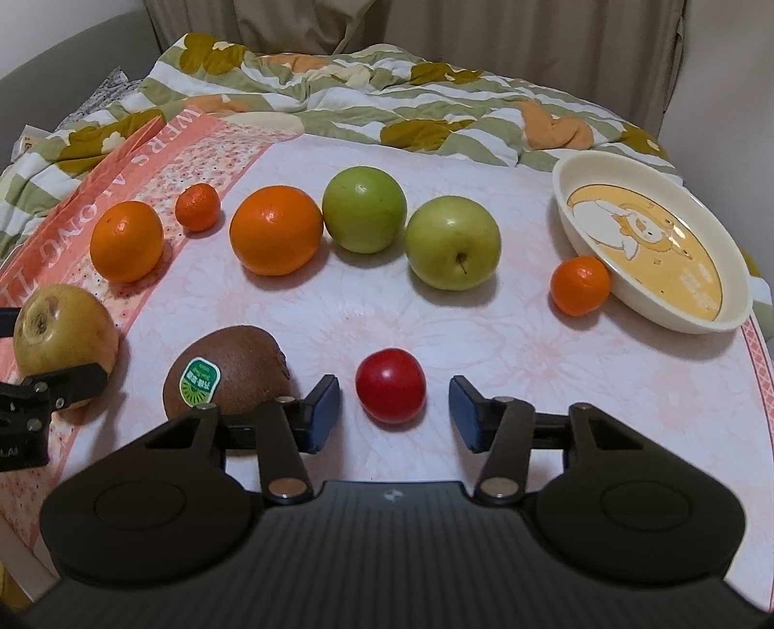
1. If you covered the left half of this photo with your hand, would most of the bowl at column 676, row 265 still be visible?
yes
2. Starting from the middle of the photo, should the arm slide right or left to touch the bowl at column 676, row 265?
right
